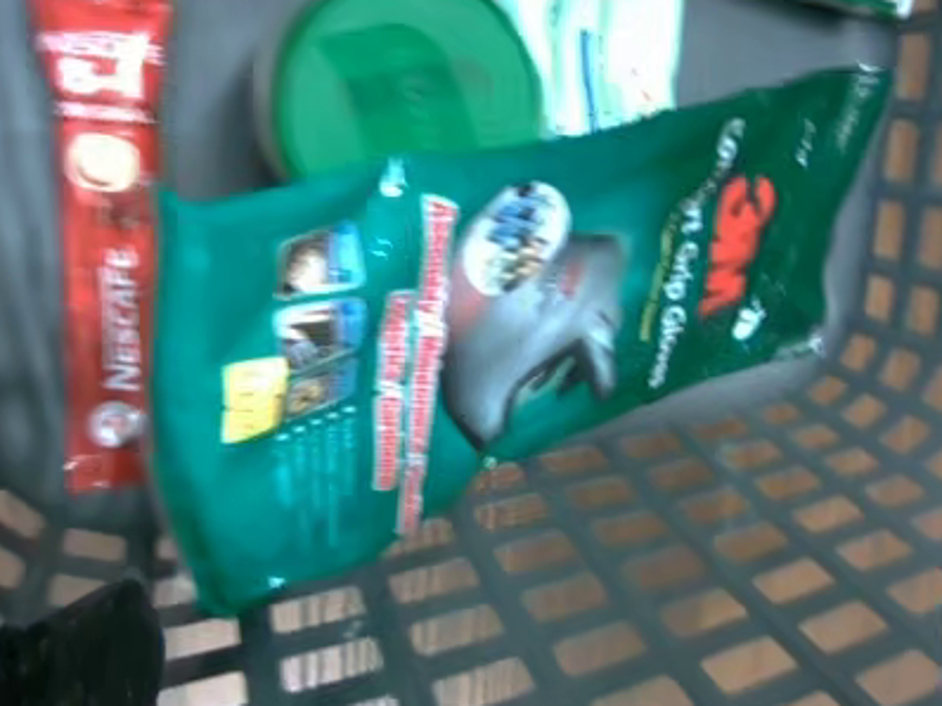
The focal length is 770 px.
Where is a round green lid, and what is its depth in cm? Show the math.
Pixel: (391, 76)
Opposite edges: (269, 84), (521, 45)
Span in pixels = √((521 - 269)² + (84 - 45)²) = 255 px
True span ≈ 6.1 cm
Distance = focal length · true span / span in pixels = 770 · 6.1 / 255 = 18.4 cm
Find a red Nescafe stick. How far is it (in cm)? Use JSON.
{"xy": [102, 230], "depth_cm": 22.9}
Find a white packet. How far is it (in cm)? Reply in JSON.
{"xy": [595, 17], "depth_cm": 26.2}
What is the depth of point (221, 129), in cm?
24.7
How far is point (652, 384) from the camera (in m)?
0.32
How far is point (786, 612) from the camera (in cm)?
23.1
